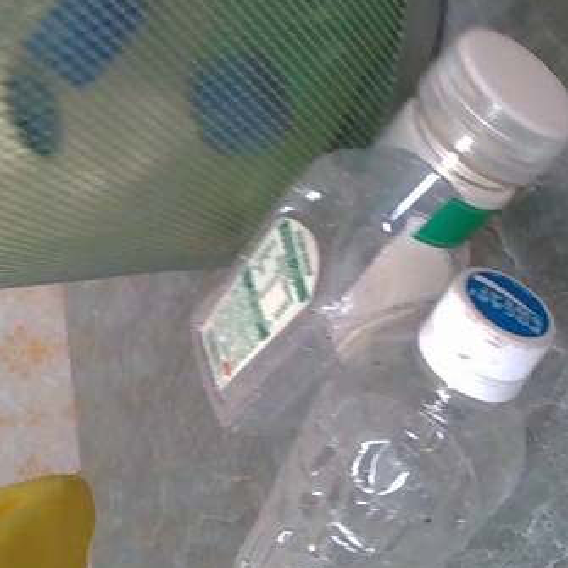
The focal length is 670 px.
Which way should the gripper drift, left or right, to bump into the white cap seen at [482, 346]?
Right
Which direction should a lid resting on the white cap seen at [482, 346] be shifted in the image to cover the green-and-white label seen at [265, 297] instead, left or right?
Left
